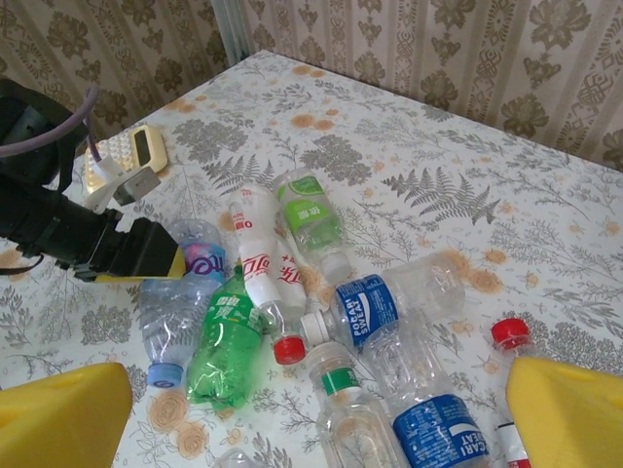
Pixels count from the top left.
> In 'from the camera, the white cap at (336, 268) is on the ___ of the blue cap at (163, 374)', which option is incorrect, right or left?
left
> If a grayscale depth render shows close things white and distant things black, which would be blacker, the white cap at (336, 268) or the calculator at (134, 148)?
the calculator
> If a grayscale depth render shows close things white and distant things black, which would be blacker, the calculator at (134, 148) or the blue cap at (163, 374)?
the calculator
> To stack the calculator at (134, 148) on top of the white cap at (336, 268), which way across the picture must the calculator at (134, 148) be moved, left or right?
right
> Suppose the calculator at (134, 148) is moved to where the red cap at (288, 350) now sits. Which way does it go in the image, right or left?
right
